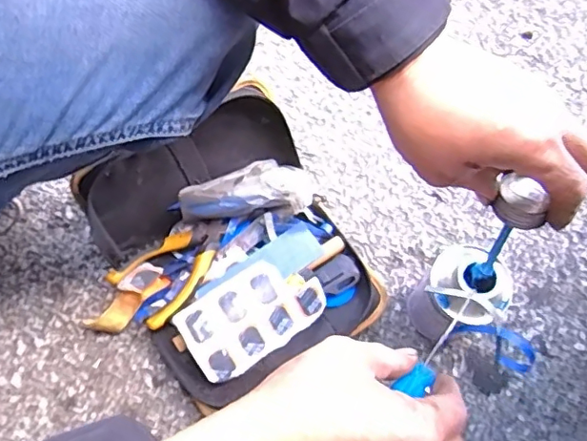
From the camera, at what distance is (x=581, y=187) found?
301 millimetres

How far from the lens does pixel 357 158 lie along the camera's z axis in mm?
591

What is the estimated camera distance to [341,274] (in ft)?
1.670

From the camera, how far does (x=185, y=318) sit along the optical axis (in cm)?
46.8

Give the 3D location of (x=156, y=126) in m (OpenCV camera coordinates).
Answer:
(-0.079, -0.054, 0.321)

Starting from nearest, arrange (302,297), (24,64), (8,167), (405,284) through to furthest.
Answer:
1. (24,64)
2. (8,167)
3. (302,297)
4. (405,284)

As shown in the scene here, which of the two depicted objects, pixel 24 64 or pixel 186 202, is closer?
pixel 24 64

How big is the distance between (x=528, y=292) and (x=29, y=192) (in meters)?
0.508

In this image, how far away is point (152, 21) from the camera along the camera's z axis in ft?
0.914

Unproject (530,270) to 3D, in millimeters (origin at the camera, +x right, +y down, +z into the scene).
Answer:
(235, 50, 549)

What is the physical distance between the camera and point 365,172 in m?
0.586

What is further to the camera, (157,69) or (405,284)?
(405,284)

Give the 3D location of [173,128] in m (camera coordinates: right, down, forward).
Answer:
(-0.071, -0.054, 0.327)

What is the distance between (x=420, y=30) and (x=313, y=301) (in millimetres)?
279

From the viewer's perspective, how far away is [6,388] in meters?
0.494

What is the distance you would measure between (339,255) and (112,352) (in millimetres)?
228

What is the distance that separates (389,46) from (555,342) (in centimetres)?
37.7

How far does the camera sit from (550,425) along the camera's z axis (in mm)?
498

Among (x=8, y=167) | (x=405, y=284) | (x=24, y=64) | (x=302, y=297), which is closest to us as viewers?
(x=24, y=64)

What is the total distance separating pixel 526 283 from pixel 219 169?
1.048 feet

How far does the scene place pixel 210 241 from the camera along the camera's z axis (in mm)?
513

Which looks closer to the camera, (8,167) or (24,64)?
(24,64)

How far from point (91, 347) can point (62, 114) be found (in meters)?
0.285
